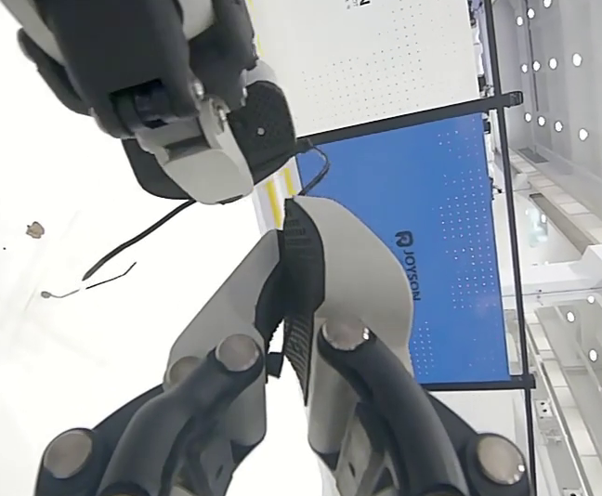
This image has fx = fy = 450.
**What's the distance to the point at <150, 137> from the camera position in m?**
0.11

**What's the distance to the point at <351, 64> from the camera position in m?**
1.59

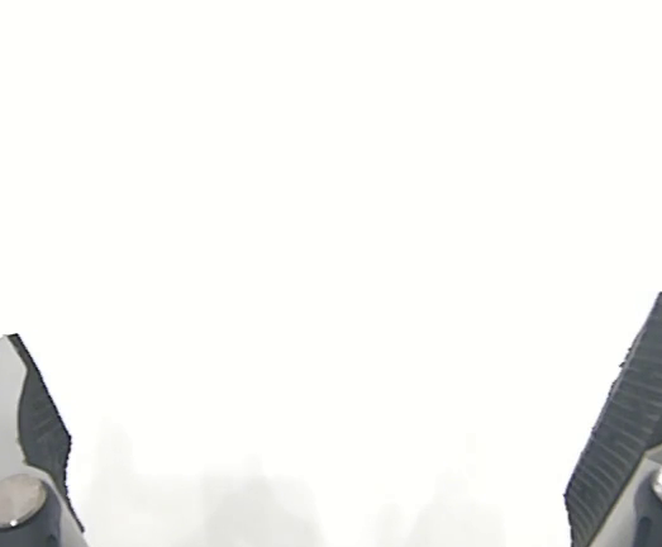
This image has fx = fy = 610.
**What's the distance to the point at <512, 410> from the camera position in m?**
0.21

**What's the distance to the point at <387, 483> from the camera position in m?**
0.20

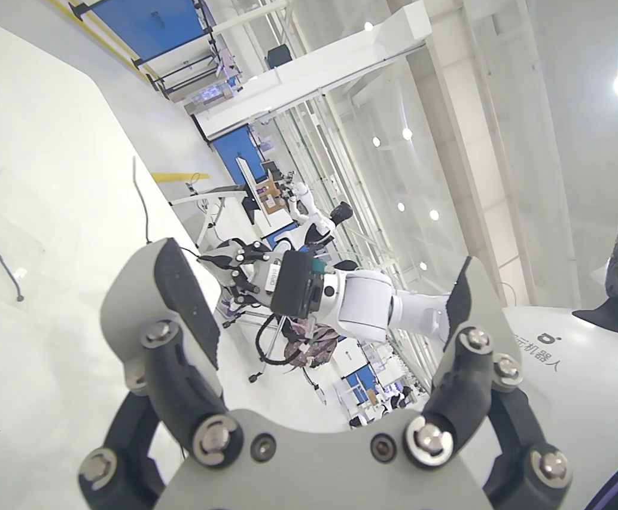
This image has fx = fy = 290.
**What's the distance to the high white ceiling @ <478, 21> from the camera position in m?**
2.83

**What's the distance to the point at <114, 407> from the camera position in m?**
0.30

